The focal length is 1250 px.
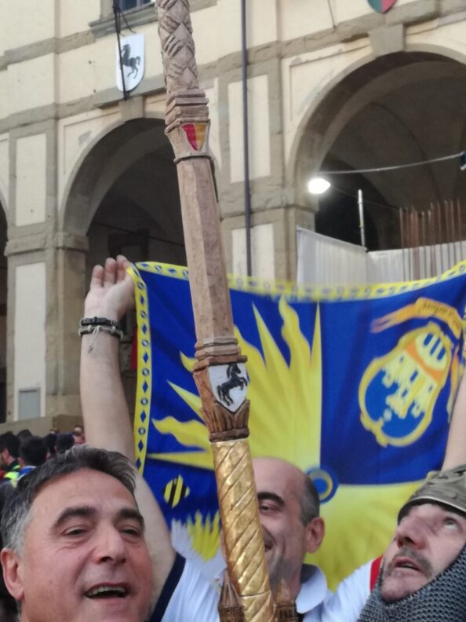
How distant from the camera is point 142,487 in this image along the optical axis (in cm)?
338

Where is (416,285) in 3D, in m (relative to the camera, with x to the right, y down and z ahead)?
(0.69, -0.10, 4.75)

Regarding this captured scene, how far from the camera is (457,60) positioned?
15302 mm

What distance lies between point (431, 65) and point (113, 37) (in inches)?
186

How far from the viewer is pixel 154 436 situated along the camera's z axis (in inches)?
173

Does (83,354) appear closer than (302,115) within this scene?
Yes

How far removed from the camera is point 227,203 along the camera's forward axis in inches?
662

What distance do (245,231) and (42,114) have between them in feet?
14.6

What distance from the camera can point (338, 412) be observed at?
465 centimetres

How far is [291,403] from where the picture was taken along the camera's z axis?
4698 millimetres

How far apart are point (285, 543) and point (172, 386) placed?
1.42 m

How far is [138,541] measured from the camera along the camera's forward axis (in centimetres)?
224

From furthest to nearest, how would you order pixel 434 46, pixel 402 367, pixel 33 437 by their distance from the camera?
pixel 434 46
pixel 33 437
pixel 402 367

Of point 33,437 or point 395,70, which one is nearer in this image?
point 33,437

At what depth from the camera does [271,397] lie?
4684 mm

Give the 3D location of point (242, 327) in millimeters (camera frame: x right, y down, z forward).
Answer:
(33, 62, 4661)

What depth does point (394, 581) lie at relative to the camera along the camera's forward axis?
2.29m

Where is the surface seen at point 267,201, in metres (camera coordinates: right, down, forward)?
(0.45, -1.45, 16.43)

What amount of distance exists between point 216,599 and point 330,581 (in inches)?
25.3

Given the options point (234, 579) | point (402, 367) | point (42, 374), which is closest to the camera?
point (234, 579)

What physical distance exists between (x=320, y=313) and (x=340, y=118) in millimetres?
12264

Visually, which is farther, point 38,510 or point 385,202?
point 385,202

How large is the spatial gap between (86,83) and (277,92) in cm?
346
